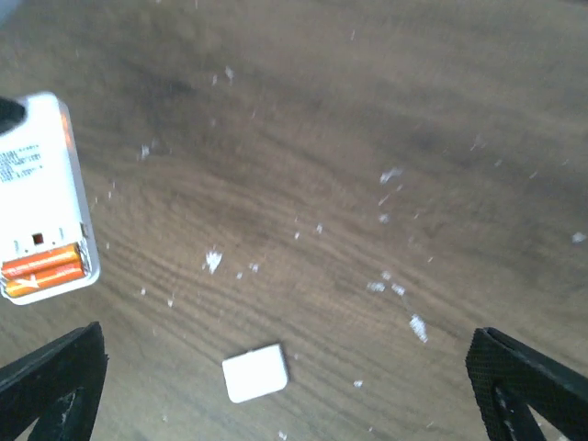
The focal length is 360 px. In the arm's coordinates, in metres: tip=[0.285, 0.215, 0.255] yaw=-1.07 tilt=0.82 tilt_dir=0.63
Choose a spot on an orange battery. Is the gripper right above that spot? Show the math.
Orange battery: pixel (66, 254)
Spot straight below the gripper: (332, 358)
Offset right in the picture: about -0.148 m
Offset up in the picture: about 0.054 m
Picture right, in the arm's axes = (cos(yaw), sin(yaw)) = (cos(-1.07), sin(-1.07)) = (0.480, -0.877)
Picture up, in the arm's axes = (-sin(yaw), cos(yaw)) = (0.877, 0.480)
Move = offset right * picture right + offset up * picture up = -0.148 * (0.480, -0.877) + 0.054 * (0.877, 0.480) = (-0.024, 0.156) m
New position = tip + move = (0.285, 0.215) + (-0.024, 0.156) = (0.261, 0.371) m
Distance to move = sqrt((-0.024)^2 + 0.156^2) = 0.158 m
Lined up (within 0.02 m)? 0.158 >= 0.02, so no
